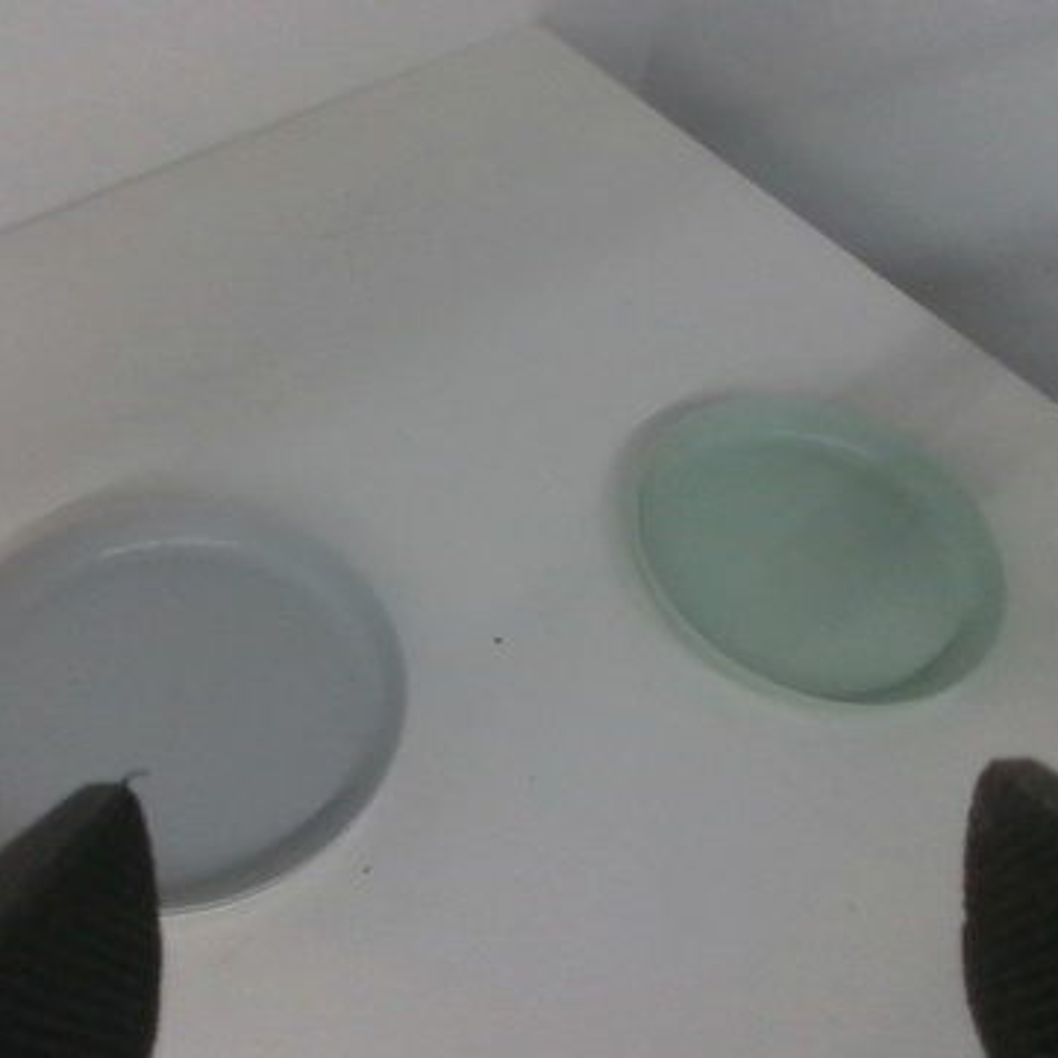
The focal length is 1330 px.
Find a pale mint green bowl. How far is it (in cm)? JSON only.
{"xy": [818, 548], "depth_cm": 65.4}
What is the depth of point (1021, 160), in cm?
85.9
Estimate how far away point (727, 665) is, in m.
0.595
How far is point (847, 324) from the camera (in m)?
0.762
